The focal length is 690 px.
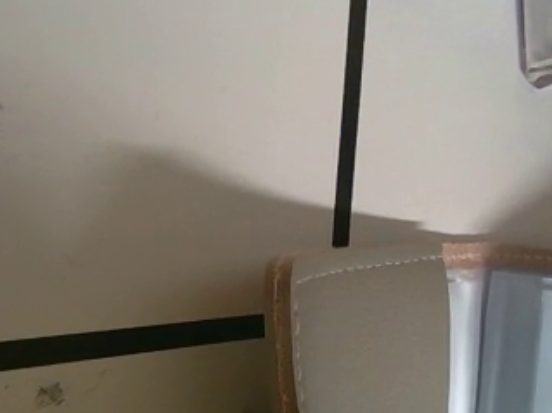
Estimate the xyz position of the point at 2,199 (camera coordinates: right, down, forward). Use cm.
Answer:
(-3.4, -0.1, 8.6)

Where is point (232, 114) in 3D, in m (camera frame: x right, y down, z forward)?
(-0.007, -0.014, 0.105)

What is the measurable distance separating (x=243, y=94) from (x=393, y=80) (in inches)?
1.30

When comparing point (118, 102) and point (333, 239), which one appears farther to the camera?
point (333, 239)

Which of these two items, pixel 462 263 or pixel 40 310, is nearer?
pixel 40 310

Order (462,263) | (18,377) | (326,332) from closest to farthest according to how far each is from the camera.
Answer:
(18,377), (326,332), (462,263)

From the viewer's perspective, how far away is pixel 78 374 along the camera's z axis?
0.094 metres

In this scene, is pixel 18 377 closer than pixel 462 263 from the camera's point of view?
Yes

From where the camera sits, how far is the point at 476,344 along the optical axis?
14.1cm

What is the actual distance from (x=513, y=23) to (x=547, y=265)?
0.178ft

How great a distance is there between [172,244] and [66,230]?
16mm

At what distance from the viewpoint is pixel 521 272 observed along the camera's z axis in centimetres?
14.0

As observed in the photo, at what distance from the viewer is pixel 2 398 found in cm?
8.8

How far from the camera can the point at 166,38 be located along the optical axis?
0.098m

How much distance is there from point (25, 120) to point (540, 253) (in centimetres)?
11.8

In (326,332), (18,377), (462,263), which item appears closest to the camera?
(18,377)

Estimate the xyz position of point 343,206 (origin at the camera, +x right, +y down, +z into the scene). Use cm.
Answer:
(1.2, 0.0, 12.1)

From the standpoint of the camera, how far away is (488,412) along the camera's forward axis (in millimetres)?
139

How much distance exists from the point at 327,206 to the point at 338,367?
2.7 centimetres

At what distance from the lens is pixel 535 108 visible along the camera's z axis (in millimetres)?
152

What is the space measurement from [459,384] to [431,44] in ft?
0.225

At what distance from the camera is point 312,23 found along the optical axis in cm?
11.3

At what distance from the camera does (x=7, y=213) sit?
8.7cm
